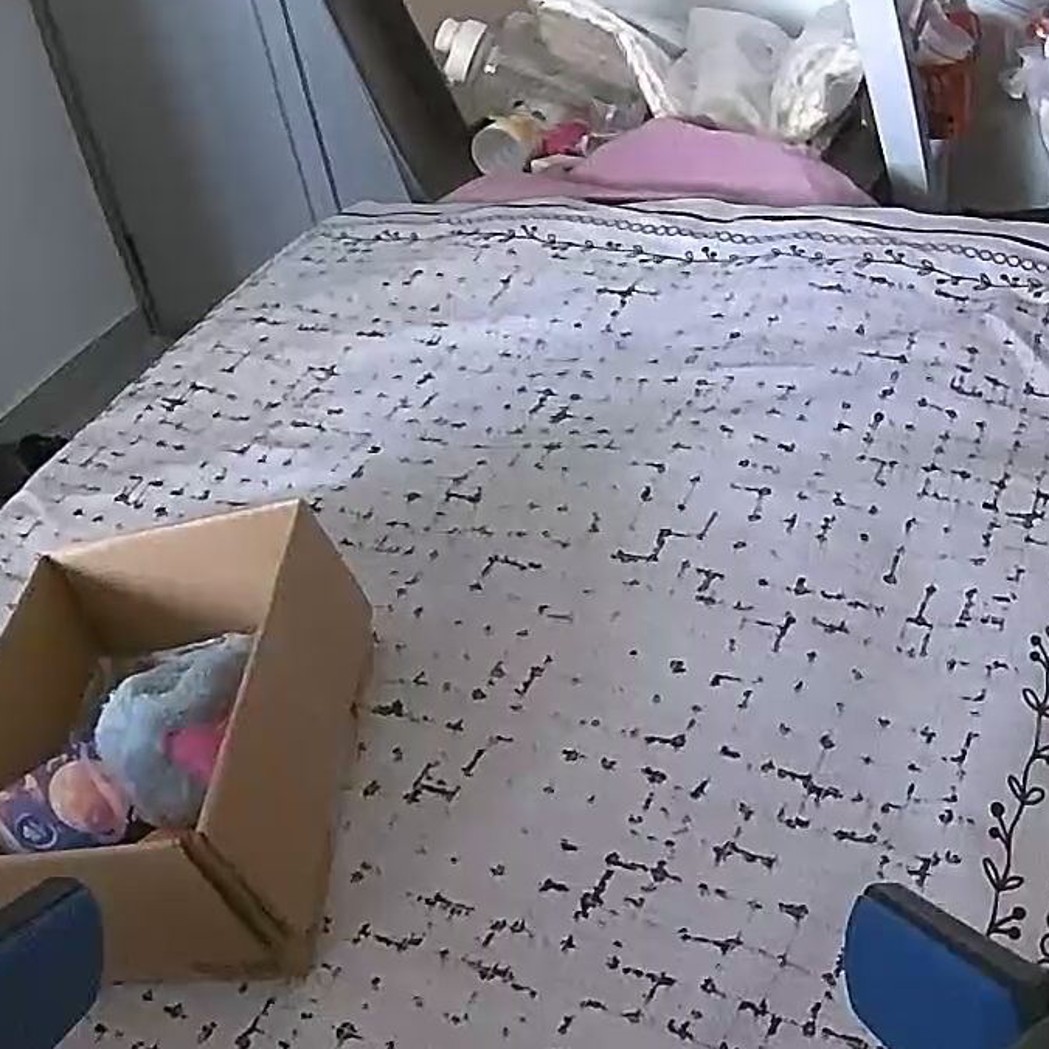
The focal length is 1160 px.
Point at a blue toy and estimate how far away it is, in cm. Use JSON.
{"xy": [190, 688], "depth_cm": 45.6}
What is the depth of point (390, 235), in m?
0.975
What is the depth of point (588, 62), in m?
1.072
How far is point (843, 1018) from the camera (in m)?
0.379
